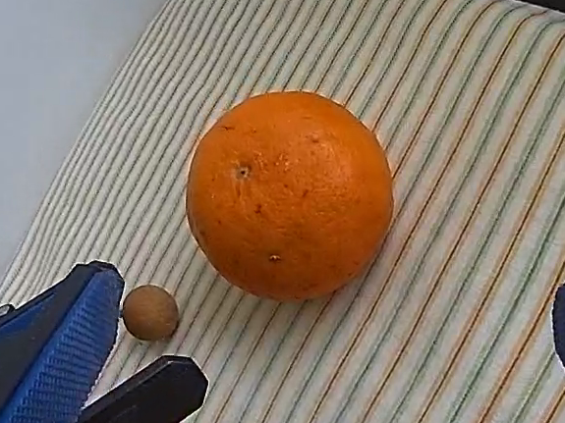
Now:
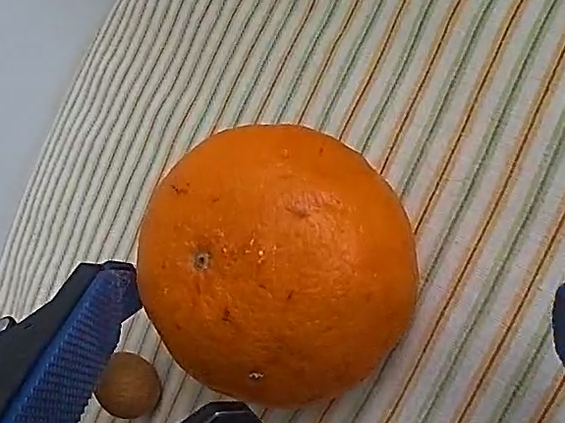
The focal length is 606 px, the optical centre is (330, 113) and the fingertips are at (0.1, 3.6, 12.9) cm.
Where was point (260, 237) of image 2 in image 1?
[286, 154]
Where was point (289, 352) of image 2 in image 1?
[301, 237]
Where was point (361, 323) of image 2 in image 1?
[352, 220]
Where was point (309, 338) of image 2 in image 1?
[315, 226]
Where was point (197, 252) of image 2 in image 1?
[239, 167]
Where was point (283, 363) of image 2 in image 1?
[295, 247]
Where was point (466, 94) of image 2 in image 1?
[432, 88]
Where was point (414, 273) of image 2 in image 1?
[390, 196]
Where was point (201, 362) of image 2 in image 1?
[233, 252]
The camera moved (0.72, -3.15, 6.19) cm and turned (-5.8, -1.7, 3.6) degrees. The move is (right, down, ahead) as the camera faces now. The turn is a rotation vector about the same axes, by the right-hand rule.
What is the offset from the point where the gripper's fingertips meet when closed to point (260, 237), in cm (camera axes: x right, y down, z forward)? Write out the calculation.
In image 1: (286, 154)
Lens distortion: small
Corrected for the turn = (286, 154) rotated by (5.8, 1.7, -3.6) degrees = (305, 95)
Parallax in y = 95 - 237 = -142 px
Pixels from centre = 95 - 113 = -18 px
Depth = (focal length · move down - pixels from centre · move ahead) / parallax = (606 · (-3.15) - (-18) · 6.19) / (-142) = (-1908.9 - (-111.42)) / (-142) = -1797.48 / (-142) = 12.7 cm
Right of the camera = (x - centre x) · depth / focal length = (260 - 330) · 12.7 / 606 = -1.5 cm
Down from the camera = (y - centre y) · depth / focal length = (237 - 113) · 12.7 / 606 = 2.6 cm
From the fingertips = (right, down, depth) - fingertips = (-1.5, 2.6, 12.7) - (0.1, 3.6, 12.9) = (-1.6, -1.0, -0.2) cm
Would the fingertips close on that exact spot? maybe
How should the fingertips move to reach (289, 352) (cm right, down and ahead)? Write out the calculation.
In image 1: (301, 237)
Lens distortion: large, but it has little effect on this depth
Corrected for the turn = (301, 237) rotated by (5.8, 1.7, -3.6) degrees = (325, 175)
Parallax in y = 175 - 352 = -177 px
Pixels from centre = 175 - 113 = 62 px
Depth = (focal length · move down - pixels from centre · move ahead) / parallax = (606 · (-3.15) - 62 · 6.19) / (-177) = (-1908.9 - 383.78) / (-177) = -2292.68 / (-177) = 13.0 cm
Right of the camera ≈ -0.9 cm
Down from the camera ≈ 5.4 cm
From the fingertips = (right, down, depth) - fingertips = (-0.9, 5.4, 13.0) - (0.1, 3.6, 12.9) = (-1.0, 1.8, 0.1) cm
Would the fingertips close on that exact spot? maybe
